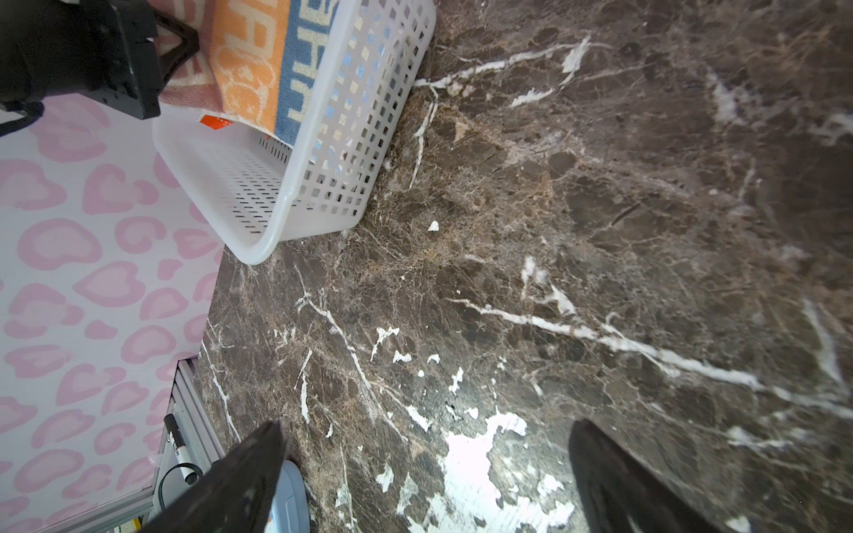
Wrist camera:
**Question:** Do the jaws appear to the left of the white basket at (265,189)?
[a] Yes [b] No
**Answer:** [b]

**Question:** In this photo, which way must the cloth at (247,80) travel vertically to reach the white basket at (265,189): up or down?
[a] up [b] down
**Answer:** [b]

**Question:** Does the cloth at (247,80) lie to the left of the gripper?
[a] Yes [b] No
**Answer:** [a]

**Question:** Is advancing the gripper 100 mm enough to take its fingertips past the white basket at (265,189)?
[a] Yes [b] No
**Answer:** [b]

